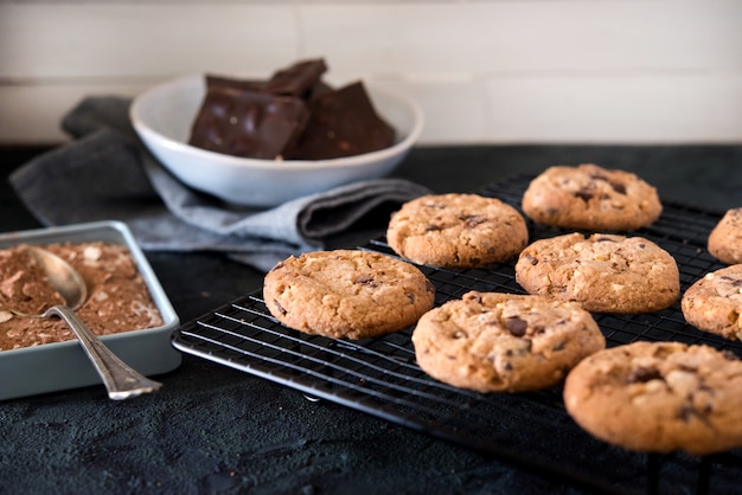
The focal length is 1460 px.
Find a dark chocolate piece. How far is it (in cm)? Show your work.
Pixel: (248, 123)
Endpoints: (193, 122), (306, 123)
Size in pixels = sqrt((306 - 193)^2 + (123 - 122)^2) = 113 px
Physical size: about 6.5 cm
Distance = focal length * physical size / size in pixels = 1460 * 6.5 / 113 = 84.0 cm
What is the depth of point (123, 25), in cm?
95.1
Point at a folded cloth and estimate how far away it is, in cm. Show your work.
Pixel: (180, 207)
Endpoints: (20, 168), (379, 229)
Size in pixels = sqrt((379 - 20)^2 + (229 - 168)^2) = 364 px
Physical size: about 21.5 cm
Distance = focal length * physical size / size in pixels = 1460 * 21.5 / 364 = 86.2 cm
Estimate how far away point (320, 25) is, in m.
0.957
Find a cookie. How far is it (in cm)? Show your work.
Pixel: (505, 341)
Endpoints: (413, 344), (605, 339)
Size in pixels = sqrt((605 - 413)^2 + (344 - 339)^2) = 192 px
Physical size: about 8.1 cm
Distance = focal length * physical size / size in pixels = 1460 * 8.1 / 192 = 61.6 cm
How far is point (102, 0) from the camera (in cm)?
94.3
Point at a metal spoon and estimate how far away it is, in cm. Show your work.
Pixel: (87, 339)
Endpoints: (33, 246), (133, 396)
Size in pixels = sqrt((133 - 33)^2 + (396 - 246)^2) = 180 px
Physical size: about 8.2 cm
Distance = focal length * physical size / size in pixels = 1460 * 8.2 / 180 = 66.5 cm
